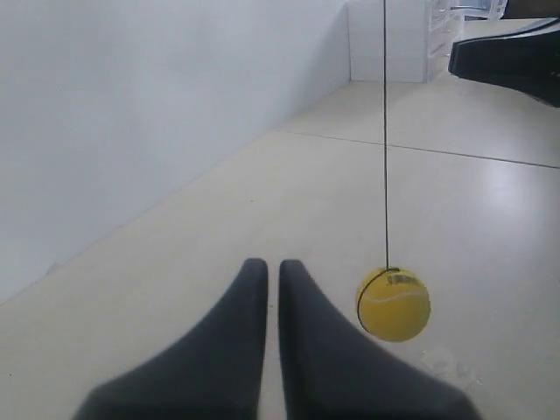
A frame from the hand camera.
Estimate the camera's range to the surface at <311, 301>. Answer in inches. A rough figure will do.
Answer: 4 inches
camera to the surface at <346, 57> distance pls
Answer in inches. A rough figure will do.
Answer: 49 inches
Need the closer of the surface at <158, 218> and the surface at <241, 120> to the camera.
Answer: The surface at <158, 218>
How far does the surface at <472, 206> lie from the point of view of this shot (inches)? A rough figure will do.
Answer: 26 inches
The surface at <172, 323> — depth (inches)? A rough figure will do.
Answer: 21 inches
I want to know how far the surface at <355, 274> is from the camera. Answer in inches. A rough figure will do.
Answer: 23 inches
